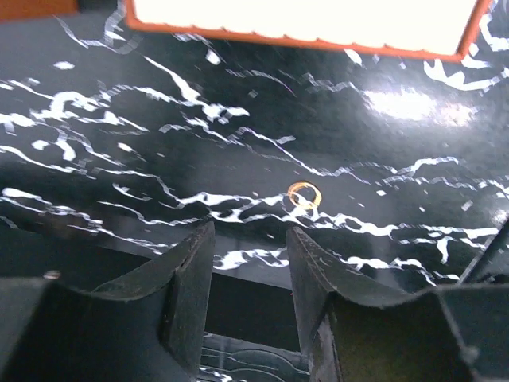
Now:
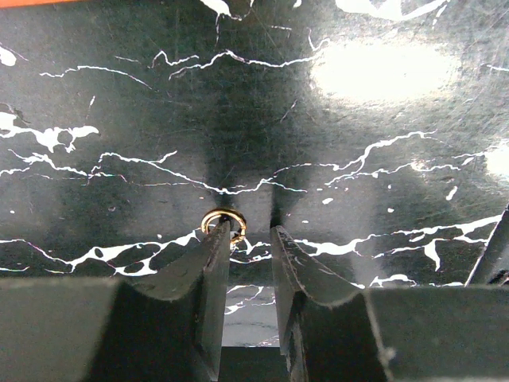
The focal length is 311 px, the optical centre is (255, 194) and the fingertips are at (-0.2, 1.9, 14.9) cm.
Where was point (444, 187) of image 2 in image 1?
[463, 200]
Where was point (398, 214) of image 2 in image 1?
[426, 213]
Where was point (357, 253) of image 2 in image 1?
[390, 237]
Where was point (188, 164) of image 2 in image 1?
[297, 148]
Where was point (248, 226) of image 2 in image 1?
[321, 200]
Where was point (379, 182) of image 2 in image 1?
[420, 188]
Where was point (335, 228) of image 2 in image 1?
[379, 214]
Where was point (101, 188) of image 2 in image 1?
[230, 151]
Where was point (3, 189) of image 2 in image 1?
[164, 138]
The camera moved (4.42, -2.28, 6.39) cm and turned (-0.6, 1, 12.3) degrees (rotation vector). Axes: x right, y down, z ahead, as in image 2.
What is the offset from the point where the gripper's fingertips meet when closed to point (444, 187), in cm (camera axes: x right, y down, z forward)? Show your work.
Same point in image 1: (463, 200)
Lens distortion: small
With the camera's turn undone = (463, 200) rotated by (0.6, -1, -12.3) degrees = (452, 153)
Shift in y = 153 - 187 = -34 px
Pixels from centre = 153 - 194 = -41 px
Depth = (focal length * move down - pixels from centre * move ahead) / shift = (311 * (-2.28) - (-41) * 6.39) / (-34) = (-709.08 - (-261.99)) / (-34) = -447.09 / (-34) = 13.1 cm
Right of the camera = (x - centre x) * depth / focal length = (444 - 255) * 13.1 / 311 = 8.0 cm
Down from the camera = (y - centre y) * depth / focal length = (187 - 194) * 13.1 / 311 = -0.3 cm
Offset = (right, down, depth) - fingertips = (8.0, -0.3, 13.1) - (-0.2, 1.9, 14.9) = (8.2, -2.2, -1.8) cm
Between the fingers? no
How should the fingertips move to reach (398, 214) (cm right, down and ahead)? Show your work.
Same point in image 1: (426, 213)
Lens distortion: small
With the camera's turn undone = (426, 213) rotated by (0.6, -1, -12.3) degrees = (419, 174)
Shift in y = 174 - 214 = -40 px
Pixels from centre = 174 - 194 = -20 px
Depth = (focal length * move down - pixels from centre * move ahead) / shift = (311 * (-2.28) - (-20) * 6.39) / (-40) = (-709.08 - (-127.8)) / (-40) = -581.28 / (-40) = 14.5 cm
Right of the camera = (x - centre x) * depth / focal length = (398 - 255) * 14.5 / 311 = 6.7 cm
Down from the camera = (y - centre y) * depth / focal length = (214 - 194) * 14.5 / 311 = 0.9 cm
Offset = (right, down, depth) - fingertips = (6.7, 0.9, 14.5) - (-0.2, 1.9, 14.9) = (6.9, -1.0, -0.4) cm
Between the fingers? no
